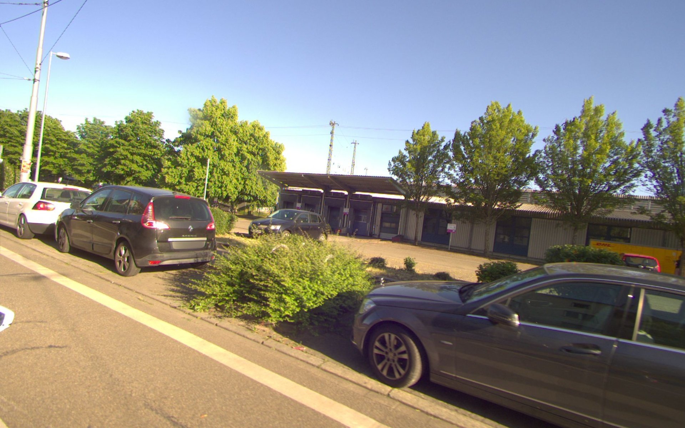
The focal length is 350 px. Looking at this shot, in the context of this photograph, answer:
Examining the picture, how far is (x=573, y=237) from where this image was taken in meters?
25.3

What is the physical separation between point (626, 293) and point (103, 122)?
61651 mm

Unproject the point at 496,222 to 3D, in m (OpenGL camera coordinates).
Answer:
(12.22, 0.12, -28.17)

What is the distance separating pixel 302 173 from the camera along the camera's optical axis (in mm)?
33304

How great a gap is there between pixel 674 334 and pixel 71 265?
370 inches

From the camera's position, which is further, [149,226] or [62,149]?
[62,149]

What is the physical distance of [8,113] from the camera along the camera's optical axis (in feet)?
190

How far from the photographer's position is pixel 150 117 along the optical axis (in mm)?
47179

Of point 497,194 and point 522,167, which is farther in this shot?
point 497,194

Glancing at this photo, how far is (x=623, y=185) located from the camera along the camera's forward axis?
20.9 meters

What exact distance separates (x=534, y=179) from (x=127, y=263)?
1009 inches

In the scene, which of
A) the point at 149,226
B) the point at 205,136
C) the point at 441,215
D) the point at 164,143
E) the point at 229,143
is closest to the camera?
the point at 149,226

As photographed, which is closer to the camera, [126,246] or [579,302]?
[579,302]

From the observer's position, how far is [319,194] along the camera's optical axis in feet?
120

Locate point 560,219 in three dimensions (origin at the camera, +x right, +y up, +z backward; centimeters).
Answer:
(1587, 27, -2577)

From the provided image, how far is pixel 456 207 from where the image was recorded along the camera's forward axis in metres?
29.8

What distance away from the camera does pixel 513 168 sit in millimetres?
21792

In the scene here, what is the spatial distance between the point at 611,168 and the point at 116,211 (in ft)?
74.1

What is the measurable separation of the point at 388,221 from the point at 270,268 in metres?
29.1

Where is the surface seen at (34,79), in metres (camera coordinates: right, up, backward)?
(-15.83, 7.07, -17.99)

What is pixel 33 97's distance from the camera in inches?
713

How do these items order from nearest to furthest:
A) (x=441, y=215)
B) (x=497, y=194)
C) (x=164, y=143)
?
(x=497, y=194)
(x=441, y=215)
(x=164, y=143)

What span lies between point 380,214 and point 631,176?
61.9 ft
